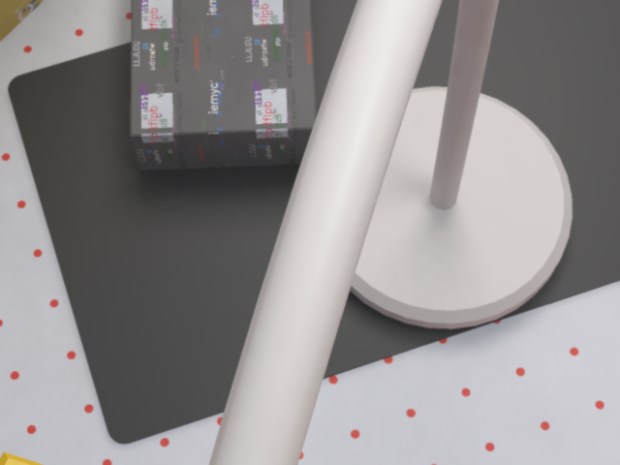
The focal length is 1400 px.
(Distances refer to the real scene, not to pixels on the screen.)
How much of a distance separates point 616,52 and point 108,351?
317 millimetres

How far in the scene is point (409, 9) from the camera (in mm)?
243

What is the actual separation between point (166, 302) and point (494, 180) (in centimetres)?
17.8

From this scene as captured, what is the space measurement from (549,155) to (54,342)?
0.269 meters

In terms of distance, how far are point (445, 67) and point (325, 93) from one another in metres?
0.527

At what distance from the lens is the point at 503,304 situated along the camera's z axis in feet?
2.264

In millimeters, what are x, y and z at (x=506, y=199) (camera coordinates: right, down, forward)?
(99, -17, 709)

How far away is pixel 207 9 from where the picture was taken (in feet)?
2.382

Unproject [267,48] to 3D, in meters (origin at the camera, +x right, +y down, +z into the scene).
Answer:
(-0.022, -0.094, 0.717)

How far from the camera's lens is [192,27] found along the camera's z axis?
28.41 inches

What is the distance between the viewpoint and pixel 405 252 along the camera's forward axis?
69.8 centimetres

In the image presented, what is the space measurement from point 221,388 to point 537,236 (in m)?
0.175

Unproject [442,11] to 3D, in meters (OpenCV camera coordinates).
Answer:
(0.073, -0.122, 0.773)

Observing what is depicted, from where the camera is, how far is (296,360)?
0.228 m

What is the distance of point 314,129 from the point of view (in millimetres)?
239

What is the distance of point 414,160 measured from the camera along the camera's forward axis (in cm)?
71.8

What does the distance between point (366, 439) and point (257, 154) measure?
157 millimetres

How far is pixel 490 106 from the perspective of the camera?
73.0 centimetres
